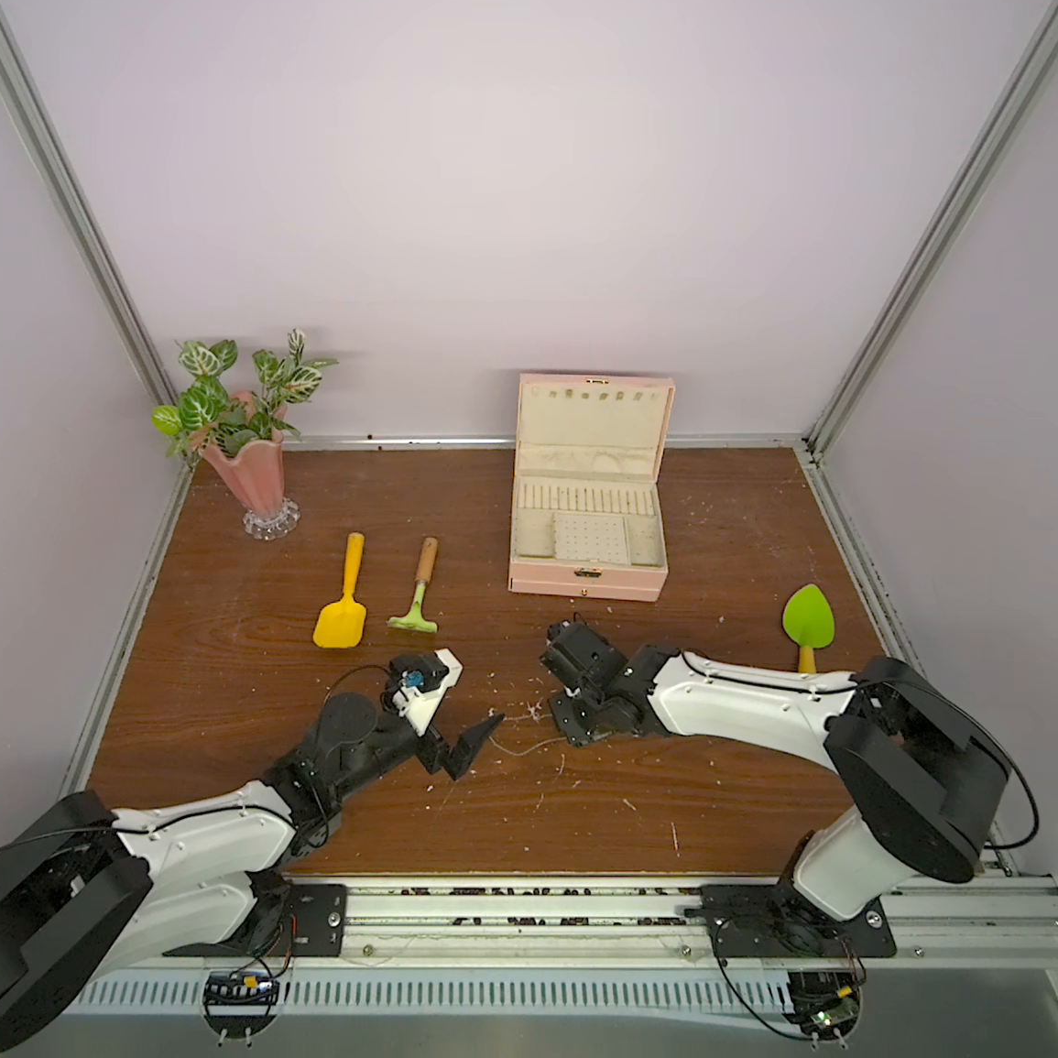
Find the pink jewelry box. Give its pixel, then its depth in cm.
(590, 513), 104.9 cm
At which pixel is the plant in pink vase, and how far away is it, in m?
(244, 434), 0.966 m
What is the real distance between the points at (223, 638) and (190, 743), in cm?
15.5
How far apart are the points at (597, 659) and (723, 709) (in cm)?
16.5
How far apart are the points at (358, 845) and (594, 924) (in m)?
0.291
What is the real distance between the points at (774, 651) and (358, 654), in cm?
60.8
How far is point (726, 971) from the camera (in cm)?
71.3
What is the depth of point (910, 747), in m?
0.495
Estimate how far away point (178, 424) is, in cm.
86.4
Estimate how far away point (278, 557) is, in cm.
108.3
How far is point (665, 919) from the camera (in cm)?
76.6
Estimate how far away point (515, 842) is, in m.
0.806
